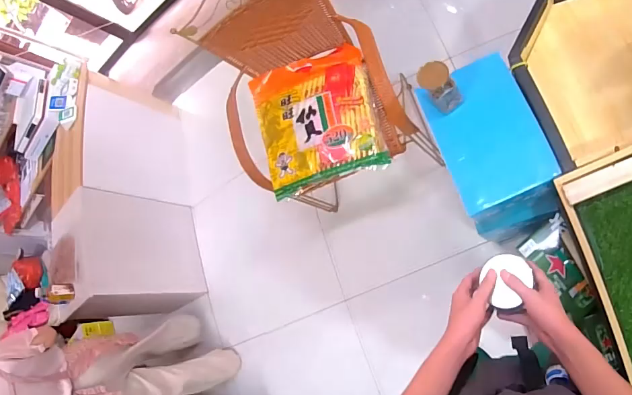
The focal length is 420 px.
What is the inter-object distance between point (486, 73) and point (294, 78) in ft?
2.137

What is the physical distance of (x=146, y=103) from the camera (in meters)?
2.758

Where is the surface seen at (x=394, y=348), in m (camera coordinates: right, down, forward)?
(0.315, 0.633, 1.634)

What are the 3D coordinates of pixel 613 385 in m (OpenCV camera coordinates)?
(0.346, 0.225, 0.362)

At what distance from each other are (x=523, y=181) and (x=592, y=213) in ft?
0.576

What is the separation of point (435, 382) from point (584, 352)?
0.203 metres

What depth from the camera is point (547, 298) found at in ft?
1.718

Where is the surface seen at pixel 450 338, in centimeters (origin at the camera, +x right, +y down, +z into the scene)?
(17.6, 19.0, 51.3)

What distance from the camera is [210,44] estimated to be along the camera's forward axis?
4.009 feet

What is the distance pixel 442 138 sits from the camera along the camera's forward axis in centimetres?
95.5

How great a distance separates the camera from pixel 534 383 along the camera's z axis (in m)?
0.481

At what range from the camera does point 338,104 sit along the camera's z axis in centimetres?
126.7

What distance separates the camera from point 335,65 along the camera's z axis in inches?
51.10

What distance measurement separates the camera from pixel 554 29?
36.84 inches

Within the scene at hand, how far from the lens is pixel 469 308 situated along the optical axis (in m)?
0.538
